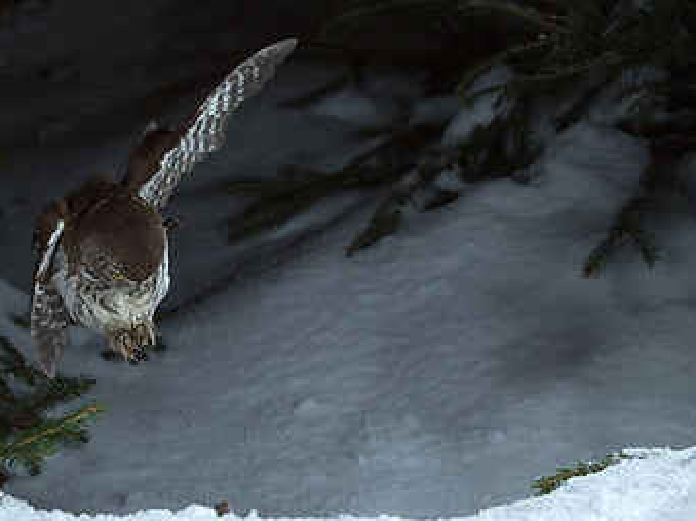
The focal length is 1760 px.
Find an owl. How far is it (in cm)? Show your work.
Location: (126, 228)
Edges: (40, 368), (286, 39)
Apparent size = sqrt((286 - 40)**2 + (368 - 39)**2) = 411 px
Physical size ~ 27.0 cm
Depth = focal length * physical size / apparent size = 1760 * 27.0 / 411 = 115.6 cm
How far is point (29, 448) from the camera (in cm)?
132.6
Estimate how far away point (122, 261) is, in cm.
110.9
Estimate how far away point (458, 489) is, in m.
1.65
